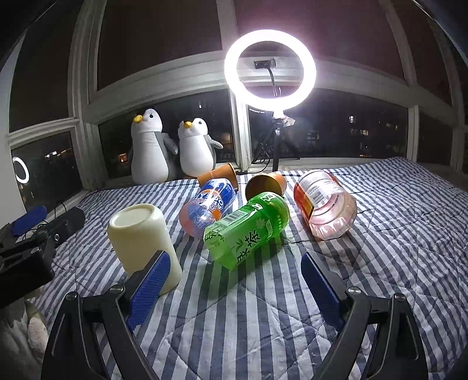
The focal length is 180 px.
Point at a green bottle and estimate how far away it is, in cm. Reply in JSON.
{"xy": [231, 238], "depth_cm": 20.1}
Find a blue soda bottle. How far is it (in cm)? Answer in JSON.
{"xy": [210, 205], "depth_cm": 27.9}
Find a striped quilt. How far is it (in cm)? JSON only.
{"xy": [252, 322], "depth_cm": 14.8}
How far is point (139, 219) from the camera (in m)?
0.175
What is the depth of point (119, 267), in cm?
22.9
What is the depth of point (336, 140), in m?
0.619
